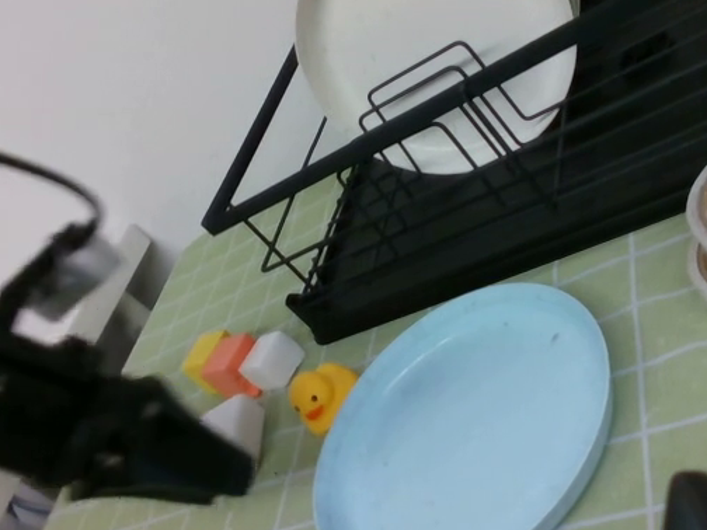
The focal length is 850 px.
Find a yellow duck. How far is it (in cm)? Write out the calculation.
Location: (320, 391)
Edge pixels: (303, 418), (334, 363)
Apparent span = sqrt((334 - 303)^2 + (418 - 363)^2) = 63 px
Actual span ≈ 4.2 cm
Distance = focal length * actual span / apparent span = 850 * 4.2 / 63 = 56.7 cm
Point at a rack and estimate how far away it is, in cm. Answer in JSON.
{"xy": [700, 42], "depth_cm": 54.2}
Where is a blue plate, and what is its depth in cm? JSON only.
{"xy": [466, 440], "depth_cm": 47.1}
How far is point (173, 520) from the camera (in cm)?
59.6
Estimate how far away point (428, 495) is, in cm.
46.2
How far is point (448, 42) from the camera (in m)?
0.580
